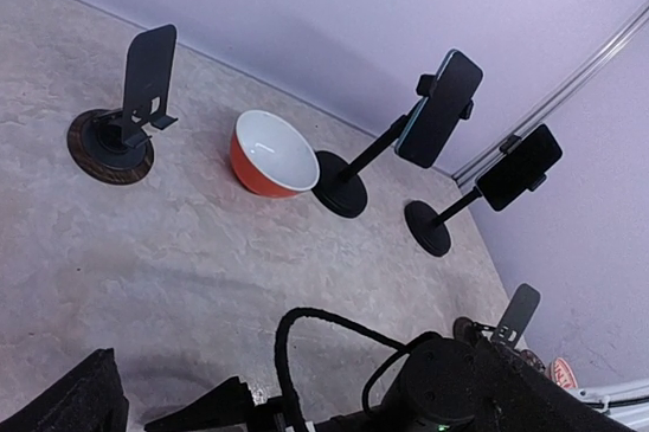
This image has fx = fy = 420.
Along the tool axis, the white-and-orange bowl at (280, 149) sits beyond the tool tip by 0.418m.
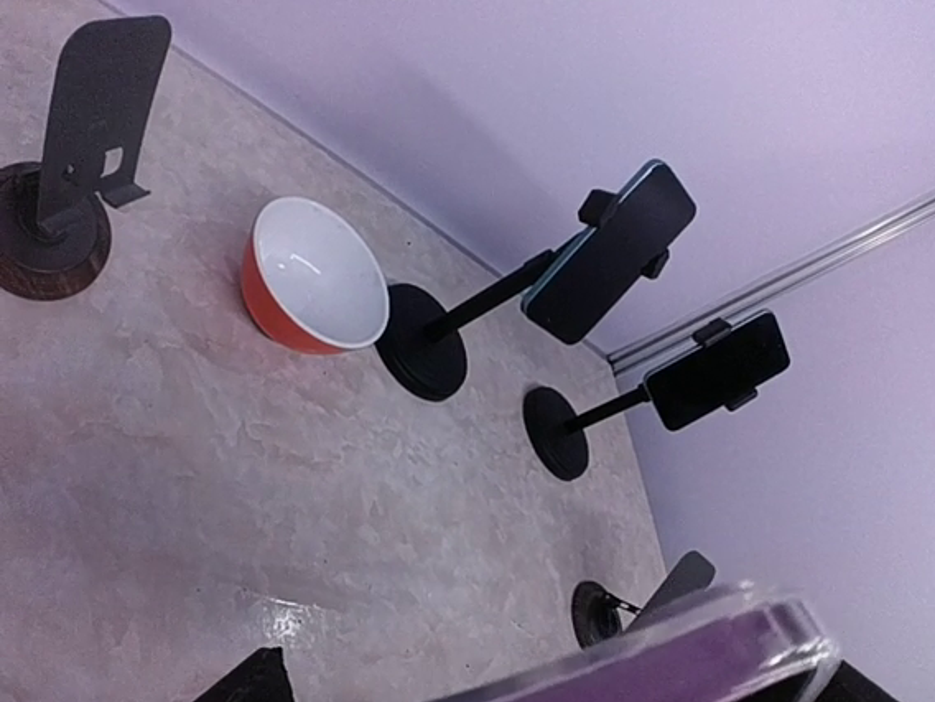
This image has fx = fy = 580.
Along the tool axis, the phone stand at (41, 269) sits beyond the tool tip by 0.171m.
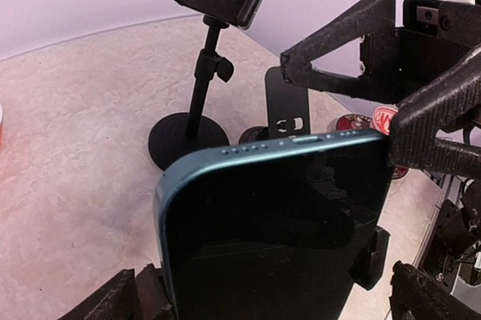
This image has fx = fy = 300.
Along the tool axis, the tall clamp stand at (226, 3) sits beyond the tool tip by 0.206m.
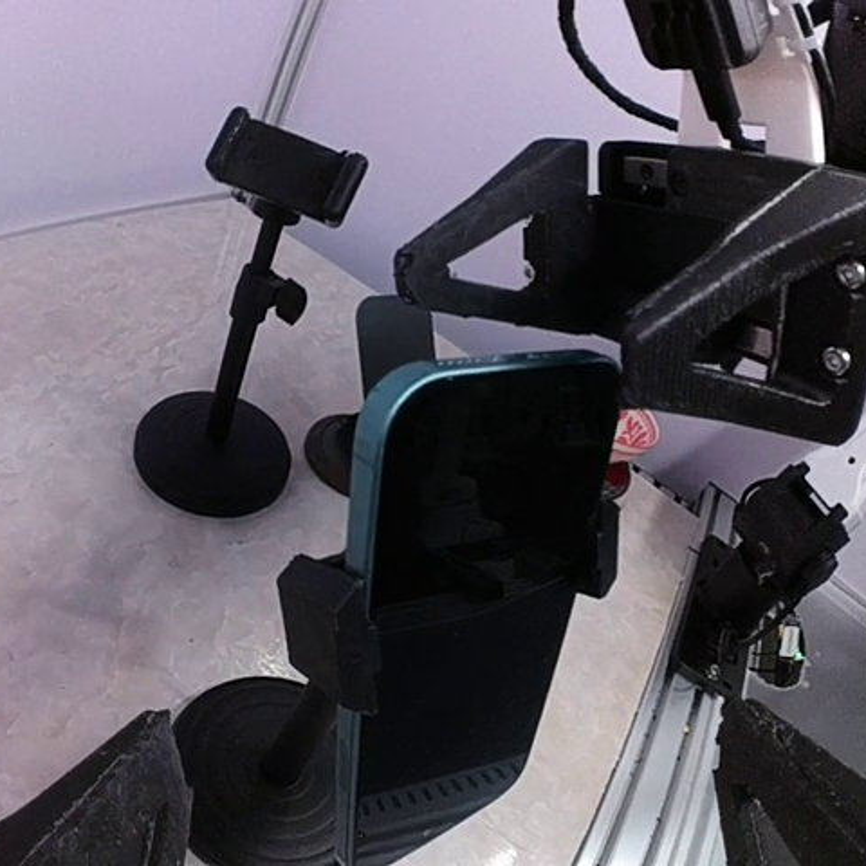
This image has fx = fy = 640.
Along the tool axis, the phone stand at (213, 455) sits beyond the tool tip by 0.305m.
